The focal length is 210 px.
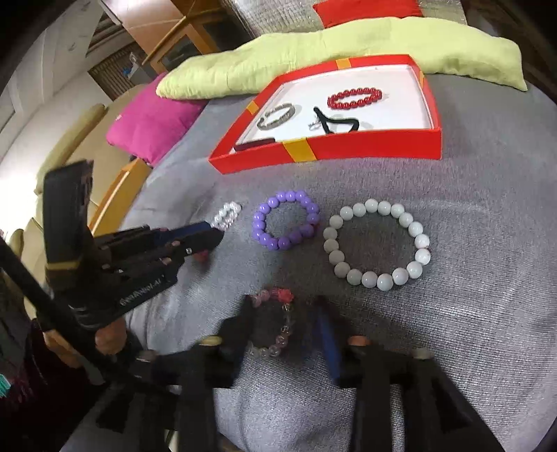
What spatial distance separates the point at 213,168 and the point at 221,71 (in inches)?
11.12

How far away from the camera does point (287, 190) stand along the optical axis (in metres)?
0.188

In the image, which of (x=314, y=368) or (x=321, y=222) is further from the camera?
(x=321, y=222)

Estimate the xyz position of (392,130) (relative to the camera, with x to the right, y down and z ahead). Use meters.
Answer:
(0.083, -0.086, 0.129)

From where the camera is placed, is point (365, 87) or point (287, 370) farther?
point (365, 87)

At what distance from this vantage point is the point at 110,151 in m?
0.561

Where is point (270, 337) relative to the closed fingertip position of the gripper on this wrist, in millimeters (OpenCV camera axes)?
(-9, 23, 0)

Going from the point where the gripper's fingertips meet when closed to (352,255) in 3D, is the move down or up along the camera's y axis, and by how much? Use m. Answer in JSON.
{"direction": "up", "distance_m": 0.030}

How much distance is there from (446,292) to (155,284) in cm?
17.3

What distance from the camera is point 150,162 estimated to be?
477 millimetres

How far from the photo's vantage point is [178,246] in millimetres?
155

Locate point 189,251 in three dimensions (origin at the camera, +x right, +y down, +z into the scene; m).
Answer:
(-0.077, 0.005, 0.166)

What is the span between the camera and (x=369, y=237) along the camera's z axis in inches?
5.10

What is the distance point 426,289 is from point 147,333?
27.2 cm

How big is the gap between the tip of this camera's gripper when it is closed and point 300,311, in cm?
1.2

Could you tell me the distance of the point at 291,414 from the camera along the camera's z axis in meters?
0.101

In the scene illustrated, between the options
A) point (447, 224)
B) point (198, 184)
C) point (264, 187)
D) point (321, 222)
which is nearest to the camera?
point (447, 224)

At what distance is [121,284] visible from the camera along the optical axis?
101mm

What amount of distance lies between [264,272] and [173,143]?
52.8cm

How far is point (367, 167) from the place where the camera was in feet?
0.525

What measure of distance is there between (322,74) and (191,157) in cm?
29.5

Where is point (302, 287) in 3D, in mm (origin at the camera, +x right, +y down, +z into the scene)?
(13, 27, 136)

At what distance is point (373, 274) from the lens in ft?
0.368

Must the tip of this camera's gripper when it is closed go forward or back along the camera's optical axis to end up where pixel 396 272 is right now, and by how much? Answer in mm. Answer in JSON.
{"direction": "back", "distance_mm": 24}

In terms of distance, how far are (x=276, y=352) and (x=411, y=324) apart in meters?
0.083

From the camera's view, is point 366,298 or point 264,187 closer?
point 366,298

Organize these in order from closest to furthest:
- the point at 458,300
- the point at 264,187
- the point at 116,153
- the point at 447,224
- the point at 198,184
the point at 458,300, the point at 447,224, the point at 264,187, the point at 198,184, the point at 116,153
